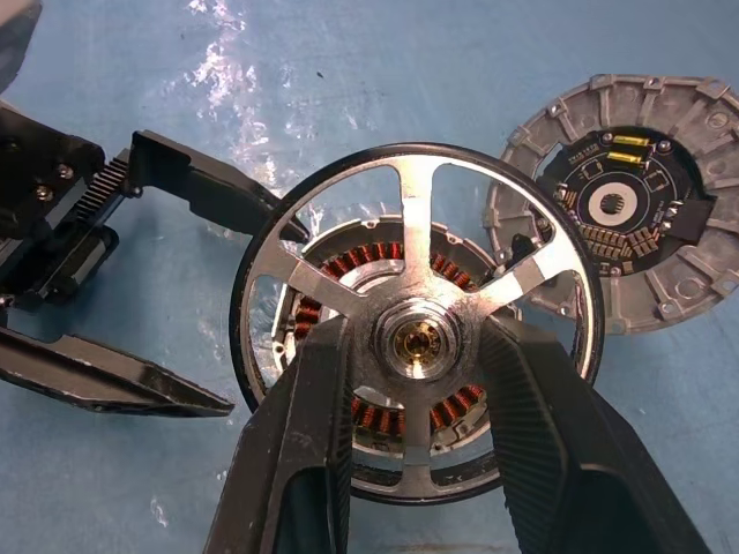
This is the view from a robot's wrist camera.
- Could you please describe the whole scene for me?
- A silver spoked wheel with a dark rim sits in the centre, above a ring of copper-coloured windings, with dark gripper jaws reaching in from the bottom. Another black gripper is at the left, and a round grey metal housing with a dark circuit board lies at the right. Everything is set over a worn blue surface.
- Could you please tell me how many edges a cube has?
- Twelve edges
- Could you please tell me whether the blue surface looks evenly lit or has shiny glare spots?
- It has shiny glare spots.
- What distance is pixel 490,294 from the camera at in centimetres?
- 9.5 centimetres.
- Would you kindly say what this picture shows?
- It shows dark gripper jaws around the middle of a spoked metal wheel, with motor-like parts and another gripper on a blue surface.
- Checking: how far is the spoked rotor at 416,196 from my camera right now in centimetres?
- 9.8 centimetres.
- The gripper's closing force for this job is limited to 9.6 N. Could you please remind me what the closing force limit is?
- 9.6 N
